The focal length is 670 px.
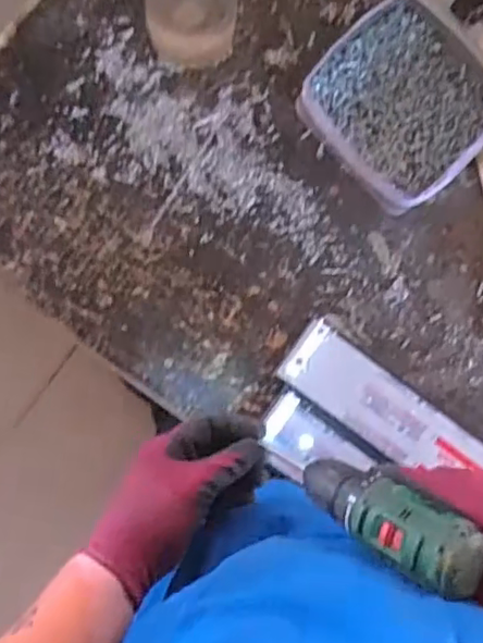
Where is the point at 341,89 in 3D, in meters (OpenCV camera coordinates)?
(0.111, -0.255, 0.742)

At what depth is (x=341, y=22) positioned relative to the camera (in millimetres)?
773

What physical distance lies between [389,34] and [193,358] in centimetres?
42.3

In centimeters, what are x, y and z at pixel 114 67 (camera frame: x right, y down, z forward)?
(-13.7, -27.6, 75.3)

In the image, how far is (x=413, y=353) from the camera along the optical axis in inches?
29.24

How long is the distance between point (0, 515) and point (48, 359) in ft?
1.006

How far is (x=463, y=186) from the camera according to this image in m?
0.756

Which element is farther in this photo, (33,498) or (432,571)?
(33,498)

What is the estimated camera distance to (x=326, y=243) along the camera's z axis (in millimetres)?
747

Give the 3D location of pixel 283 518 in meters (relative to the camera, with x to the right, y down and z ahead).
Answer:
(0.036, 0.169, 0.567)

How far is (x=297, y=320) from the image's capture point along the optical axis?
28.99 inches

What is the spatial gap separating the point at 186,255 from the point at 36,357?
0.693 meters

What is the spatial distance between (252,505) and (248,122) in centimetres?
42.3

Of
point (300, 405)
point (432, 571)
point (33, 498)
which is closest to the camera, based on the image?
point (432, 571)

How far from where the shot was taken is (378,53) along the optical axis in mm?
751

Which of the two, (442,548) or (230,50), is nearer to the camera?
(442,548)

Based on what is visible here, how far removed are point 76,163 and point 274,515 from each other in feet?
1.415

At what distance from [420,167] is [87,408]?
0.906 m

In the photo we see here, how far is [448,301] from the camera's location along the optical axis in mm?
748

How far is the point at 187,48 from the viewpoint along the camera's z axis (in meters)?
0.747

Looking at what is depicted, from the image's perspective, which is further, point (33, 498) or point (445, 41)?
point (33, 498)

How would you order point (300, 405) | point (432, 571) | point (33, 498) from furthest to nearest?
point (33, 498), point (300, 405), point (432, 571)

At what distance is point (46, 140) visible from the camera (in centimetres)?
74.5
